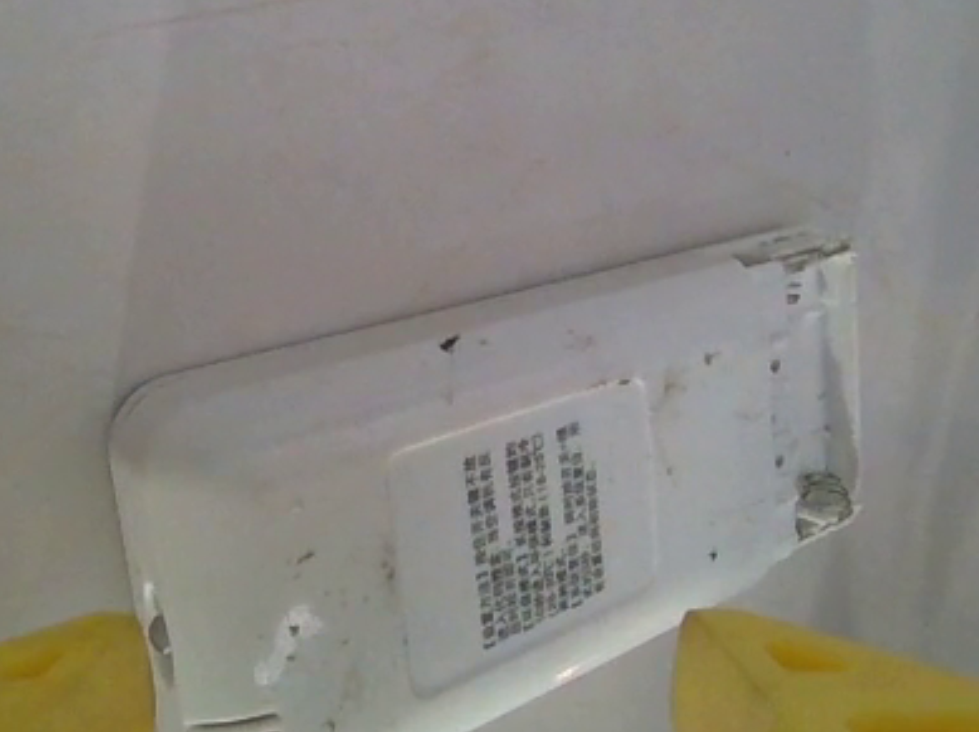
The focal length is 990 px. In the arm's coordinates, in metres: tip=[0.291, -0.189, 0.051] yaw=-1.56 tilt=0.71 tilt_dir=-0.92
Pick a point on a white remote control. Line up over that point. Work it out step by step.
White remote control: pixel (497, 534)
Spot straight below the gripper: (327, 610)
Offset right in the image ≈ 0.023 m
Offset up in the image ≈ 0.005 m
Image right, in the arm's axes = (cos(yaw), sin(yaw)) = (cos(-1.56), sin(-1.56)) = (0.011, -1.000)
Image up, in the arm's axes = (-sin(yaw), cos(yaw)) = (1.000, 0.011)
Move = offset right × image right + offset up × image up = 0.023 × (0.011, -1.000) + 0.005 × (1.000, 0.011) = (0.005, -0.023) m
Goal = tip + move = (0.291, -0.189) + (0.005, -0.023) = (0.296, -0.212) m
Distance to move = √(0.005² + (-0.023)²) = 0.024 m
Lined up before moving (within 0.02 m)? 0.024 ≥ 0.02, so no
